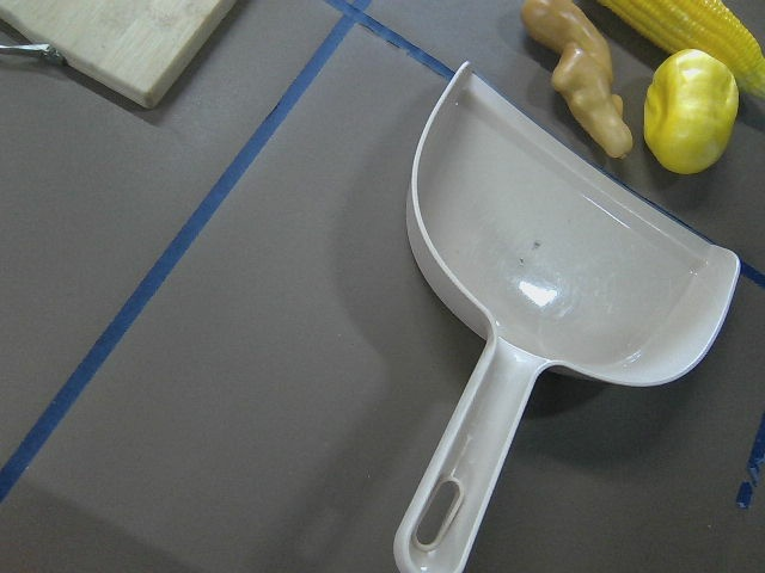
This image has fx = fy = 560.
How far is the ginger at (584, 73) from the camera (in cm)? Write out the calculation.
True size ≈ 4.6 cm
Opposite edges: (555, 88), (611, 61)
Apparent size = √((611 − 555)² + (88 − 61)²) = 62 px
Depth = focal length × true size / apparent size = 560 × 4.6 / 62 = 41.5 cm
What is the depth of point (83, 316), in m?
0.308
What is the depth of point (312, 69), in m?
0.371
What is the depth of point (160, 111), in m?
0.344
